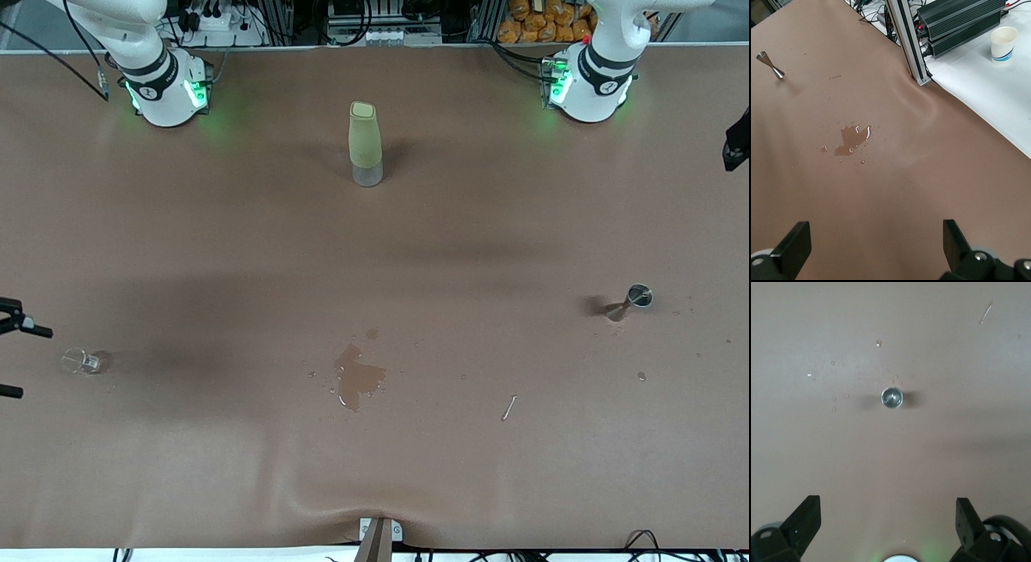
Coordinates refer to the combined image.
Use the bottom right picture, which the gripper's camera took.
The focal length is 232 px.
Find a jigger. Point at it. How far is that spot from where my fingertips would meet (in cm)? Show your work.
Where the fingertips would meet: at (888, 508), depth ≈ 16.4 cm
Jigger: at (891, 398), depth ≈ 53.2 cm
Ahead = object depth - fingertip depth = 53.2 - 16.4 = 36.8 cm
Right of the fingertips ≈ -1.6 cm
Down from the fingertips ≈ -11.5 cm
Straight-line distance = √(ahead² + right² + down²) = √(36.8² + (-1.6)² + (-11.5)²) = 38.6 cm
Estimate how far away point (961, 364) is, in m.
0.62
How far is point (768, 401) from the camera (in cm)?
63.8
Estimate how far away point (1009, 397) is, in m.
0.63
